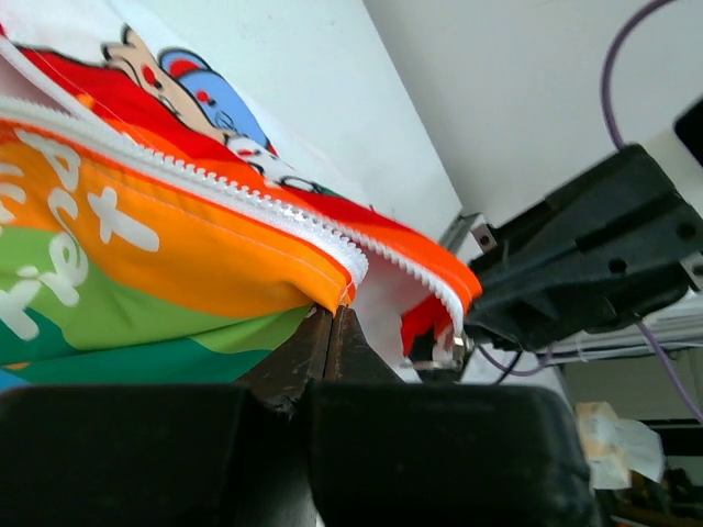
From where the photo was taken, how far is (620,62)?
0.585m

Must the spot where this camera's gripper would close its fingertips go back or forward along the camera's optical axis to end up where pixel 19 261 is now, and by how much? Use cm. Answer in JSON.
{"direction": "forward", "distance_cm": 2.5}

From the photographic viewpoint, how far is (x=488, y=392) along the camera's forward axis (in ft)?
0.111

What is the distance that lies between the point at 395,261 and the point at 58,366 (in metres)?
0.145

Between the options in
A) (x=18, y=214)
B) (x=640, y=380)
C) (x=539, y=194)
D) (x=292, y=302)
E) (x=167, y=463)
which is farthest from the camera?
(x=640, y=380)

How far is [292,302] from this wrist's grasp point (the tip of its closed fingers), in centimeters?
1.5

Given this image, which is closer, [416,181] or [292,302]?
[292,302]

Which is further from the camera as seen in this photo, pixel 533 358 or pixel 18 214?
pixel 533 358

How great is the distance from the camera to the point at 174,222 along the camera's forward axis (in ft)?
0.486

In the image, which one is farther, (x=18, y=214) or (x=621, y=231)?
(x=621, y=231)

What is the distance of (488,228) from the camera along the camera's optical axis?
0.259 meters

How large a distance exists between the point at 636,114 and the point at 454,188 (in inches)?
11.52

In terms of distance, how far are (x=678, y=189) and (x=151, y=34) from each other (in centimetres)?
34.0

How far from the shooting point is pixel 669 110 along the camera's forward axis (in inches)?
22.92

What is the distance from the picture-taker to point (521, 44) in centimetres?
63.1

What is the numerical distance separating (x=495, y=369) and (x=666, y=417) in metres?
3.264

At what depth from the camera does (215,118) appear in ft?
1.057

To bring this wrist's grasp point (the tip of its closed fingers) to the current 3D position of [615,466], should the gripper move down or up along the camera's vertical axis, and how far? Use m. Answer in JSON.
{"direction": "down", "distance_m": 0.364}

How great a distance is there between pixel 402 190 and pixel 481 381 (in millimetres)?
316

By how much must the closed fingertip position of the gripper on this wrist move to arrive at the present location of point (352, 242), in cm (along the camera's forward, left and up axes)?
(1.1, -0.6, 2.6)

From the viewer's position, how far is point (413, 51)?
0.709m

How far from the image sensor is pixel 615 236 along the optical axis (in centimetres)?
20.1

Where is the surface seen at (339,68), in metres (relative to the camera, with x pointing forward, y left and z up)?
(0.556, 0.015, 0.257)

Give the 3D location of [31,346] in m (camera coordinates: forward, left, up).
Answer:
(0.177, 0.133, -0.033)

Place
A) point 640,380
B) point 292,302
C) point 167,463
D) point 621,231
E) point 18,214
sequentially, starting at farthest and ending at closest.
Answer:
point 640,380 → point 621,231 → point 18,214 → point 292,302 → point 167,463

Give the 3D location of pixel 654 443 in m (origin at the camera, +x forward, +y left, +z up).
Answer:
(0.831, -0.589, -0.342)

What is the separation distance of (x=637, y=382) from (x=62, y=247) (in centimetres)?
398.3
